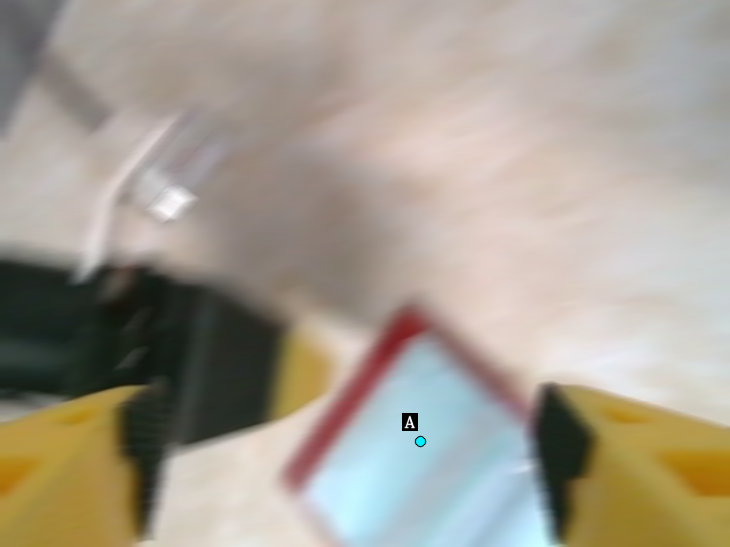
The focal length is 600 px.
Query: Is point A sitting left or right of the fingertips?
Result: right
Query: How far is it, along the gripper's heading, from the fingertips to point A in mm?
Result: 107 millimeters
